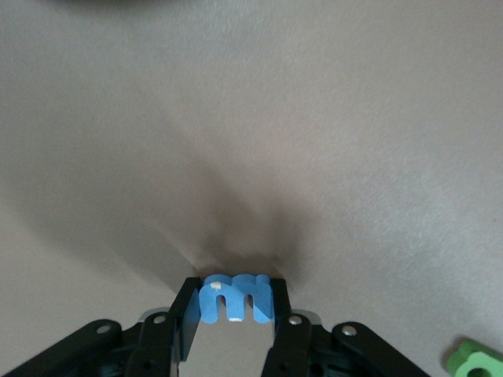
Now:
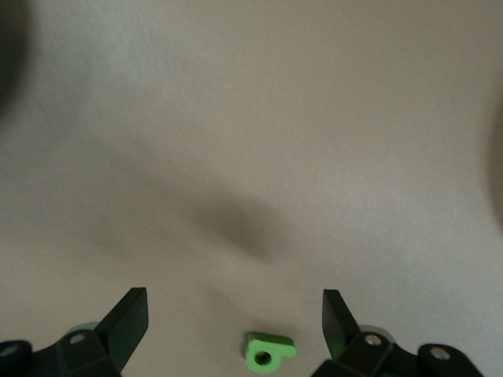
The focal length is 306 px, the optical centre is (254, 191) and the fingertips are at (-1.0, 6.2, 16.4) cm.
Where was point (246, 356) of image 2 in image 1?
[455, 369]
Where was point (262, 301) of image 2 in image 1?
out of view
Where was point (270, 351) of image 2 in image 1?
[493, 371]
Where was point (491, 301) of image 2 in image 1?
out of view
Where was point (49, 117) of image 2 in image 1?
out of view
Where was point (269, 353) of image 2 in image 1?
[490, 372]
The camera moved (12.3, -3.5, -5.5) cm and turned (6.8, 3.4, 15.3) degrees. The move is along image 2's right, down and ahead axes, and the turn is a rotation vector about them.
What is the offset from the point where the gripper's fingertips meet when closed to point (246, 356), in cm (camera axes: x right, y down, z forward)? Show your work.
Match in image 1: (455, 369)
Lens distortion: small
Without the rotation = (455, 369) rotated by (-6.8, -3.4, -15.3) degrees = (487, 351)
Disparity in x = 487 − 246 = 241 px
Pixels from centre = 487 − 254 = 233 px
Depth = (focal length × move right − pixels from centre × move ahead) ÷ disparity = (306 × 12.3 − 233 × (-5.5)) ÷ 241 = (3763.8 − (-1281.5)) ÷ 241 = 5045.3 ÷ 241 = 20.9 cm
Right of the camera = (x − centre x) × depth ÷ focal length = (246 − 254) × 20.9 ÷ 306 = -0.5 cm
Down from the camera = (y − centre y) × depth ÷ focal length = (356 − 191) × 20.9 ÷ 306 = 11.3 cm
Offset = (right, down, depth) − fingertips = (-0.5, 11.3, 20.9) − (-1.0, 6.2, 16.4) = (0.5, 5.1, 4.5) cm
Would the fingertips close on that exact spot? no
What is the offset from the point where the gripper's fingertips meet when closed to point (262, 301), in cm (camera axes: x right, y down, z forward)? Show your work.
Match in image 1: out of view, so can't triangulate
Estimated depth ≈ 20.6 cm
Right of the camera = (x − centre x) × depth ÷ focal length = (262 − 254) × 20.6 ÷ 306 = 0.5 cm
Down from the camera = (y − centre y) × depth ÷ focal length = (301 − 191) × 20.6 ÷ 306 = 7.4 cm
Offset = (right, down, depth) − fingertips = (0.5, 7.4, 20.6) − (-1.0, 6.2, 16.4) = (1.5, 1.2, 4.2) cm
Would the fingertips close on that exact spot? no
